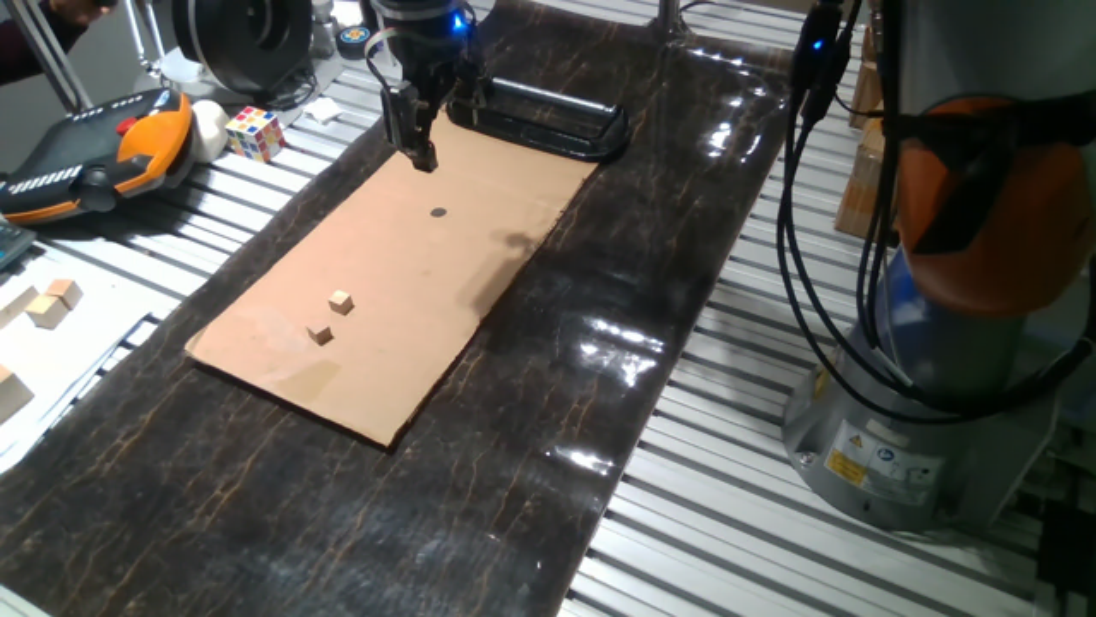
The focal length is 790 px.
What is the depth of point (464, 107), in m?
0.850
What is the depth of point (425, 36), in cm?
70.8
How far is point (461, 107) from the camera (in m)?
0.853
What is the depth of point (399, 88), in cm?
73.6
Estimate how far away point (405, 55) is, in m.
0.726
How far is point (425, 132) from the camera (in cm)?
77.5
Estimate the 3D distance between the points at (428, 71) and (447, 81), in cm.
3.7
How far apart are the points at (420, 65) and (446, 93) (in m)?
0.062
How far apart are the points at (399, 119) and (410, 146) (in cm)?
3.0
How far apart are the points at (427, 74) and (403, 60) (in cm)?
2.7
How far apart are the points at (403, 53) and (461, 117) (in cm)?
14.5
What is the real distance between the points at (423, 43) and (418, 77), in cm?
3.7
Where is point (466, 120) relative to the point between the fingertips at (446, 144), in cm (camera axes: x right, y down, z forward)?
2.0, -3.1, 2.3
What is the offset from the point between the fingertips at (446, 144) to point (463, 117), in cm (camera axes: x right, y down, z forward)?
1.6, -3.4, 2.1
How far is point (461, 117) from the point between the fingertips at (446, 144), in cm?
4.4
